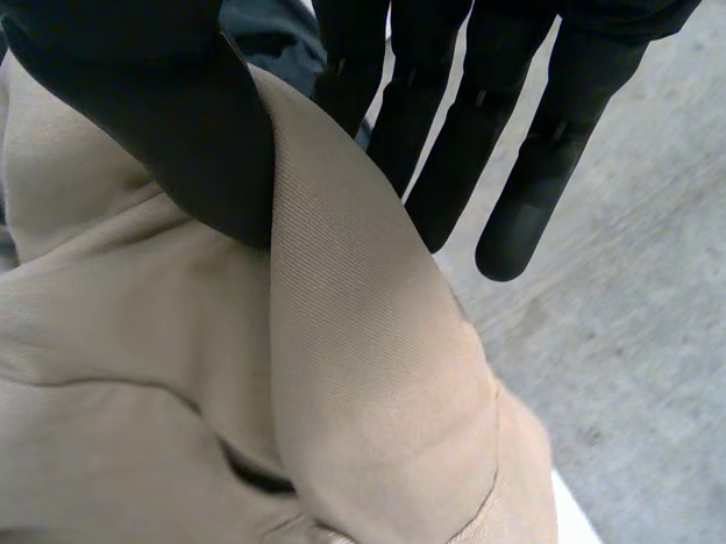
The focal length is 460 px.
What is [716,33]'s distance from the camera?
1.946 feet

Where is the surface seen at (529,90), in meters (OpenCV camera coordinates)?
(0.269, -0.293, 0.733)

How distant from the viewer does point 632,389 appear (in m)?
0.609

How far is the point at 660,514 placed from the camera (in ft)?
1.896

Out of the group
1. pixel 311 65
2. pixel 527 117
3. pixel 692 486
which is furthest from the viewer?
pixel 527 117

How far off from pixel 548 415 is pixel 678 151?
0.404 metres

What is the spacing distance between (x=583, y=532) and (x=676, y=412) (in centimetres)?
19.5

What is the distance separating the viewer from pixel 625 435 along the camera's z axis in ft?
1.997

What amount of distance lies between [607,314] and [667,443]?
0.175 meters

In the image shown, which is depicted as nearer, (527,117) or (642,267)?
(642,267)

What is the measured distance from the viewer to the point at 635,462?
1.964 ft

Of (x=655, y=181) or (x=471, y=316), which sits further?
(x=471, y=316)

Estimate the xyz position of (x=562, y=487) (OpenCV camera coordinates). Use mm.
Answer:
(275, 298, 631)

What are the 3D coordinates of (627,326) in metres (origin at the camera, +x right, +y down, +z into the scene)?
(0.359, 0.073, 0.621)

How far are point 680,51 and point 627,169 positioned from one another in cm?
16.6

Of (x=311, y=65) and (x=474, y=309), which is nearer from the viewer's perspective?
(x=311, y=65)

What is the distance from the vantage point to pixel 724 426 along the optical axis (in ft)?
1.801

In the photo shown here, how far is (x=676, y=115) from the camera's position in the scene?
2.001 ft

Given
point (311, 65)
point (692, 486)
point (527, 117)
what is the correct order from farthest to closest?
1. point (527, 117)
2. point (692, 486)
3. point (311, 65)

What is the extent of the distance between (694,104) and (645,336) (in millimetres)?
314

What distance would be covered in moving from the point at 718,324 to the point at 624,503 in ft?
0.857

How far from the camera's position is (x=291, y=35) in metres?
0.481

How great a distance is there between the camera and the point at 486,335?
0.740 metres
